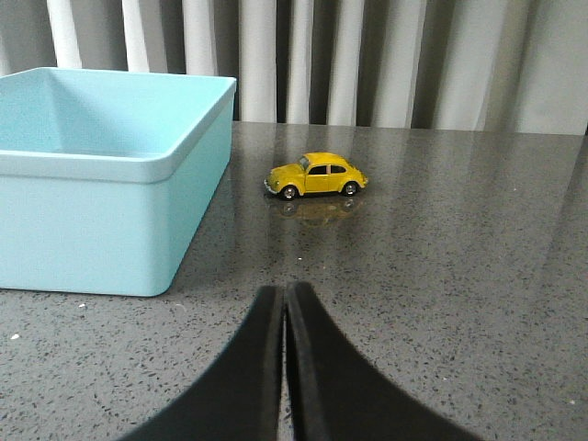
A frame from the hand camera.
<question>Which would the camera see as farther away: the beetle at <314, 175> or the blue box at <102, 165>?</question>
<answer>the beetle</answer>
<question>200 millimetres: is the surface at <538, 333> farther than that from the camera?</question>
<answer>yes</answer>
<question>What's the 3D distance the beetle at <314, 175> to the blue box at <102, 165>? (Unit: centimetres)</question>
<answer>about 24.5 centimetres</answer>
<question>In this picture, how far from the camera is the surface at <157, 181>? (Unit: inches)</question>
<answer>about 10.7 inches</answer>
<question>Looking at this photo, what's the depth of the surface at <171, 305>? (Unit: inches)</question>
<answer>about 12.2 inches</answer>
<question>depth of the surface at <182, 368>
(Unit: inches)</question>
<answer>about 10.3 inches</answer>
